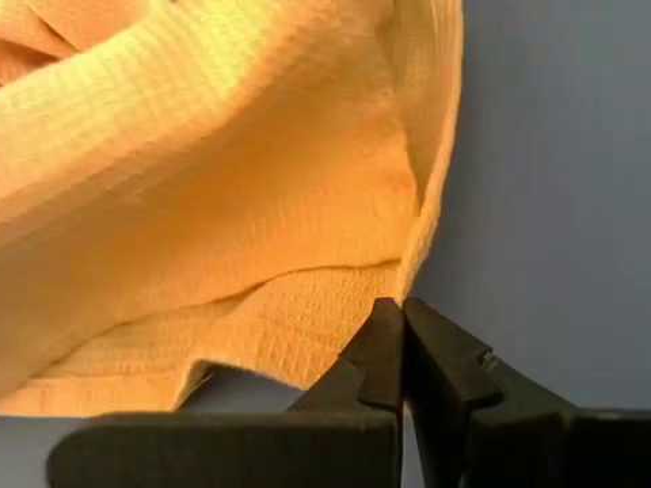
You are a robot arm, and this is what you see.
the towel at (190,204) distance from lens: 5.1 inches
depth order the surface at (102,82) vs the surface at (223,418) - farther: the surface at (102,82)
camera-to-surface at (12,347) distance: 5.7 inches
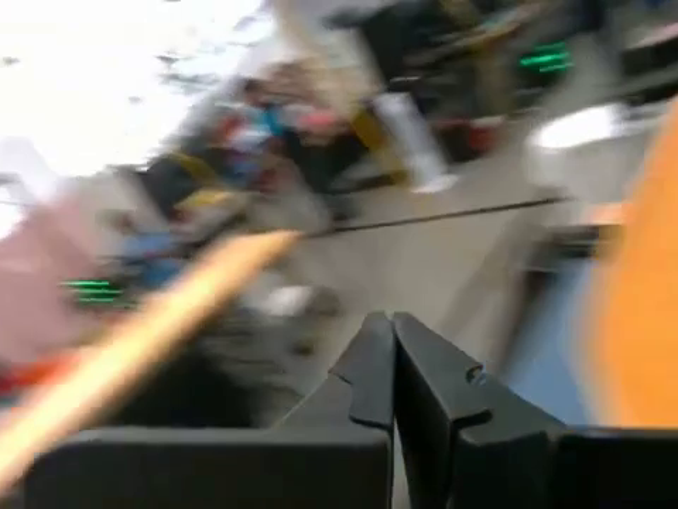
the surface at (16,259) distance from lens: 115.2 inches
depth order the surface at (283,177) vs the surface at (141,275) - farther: the surface at (283,177)
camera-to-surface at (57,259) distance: 119.0 inches
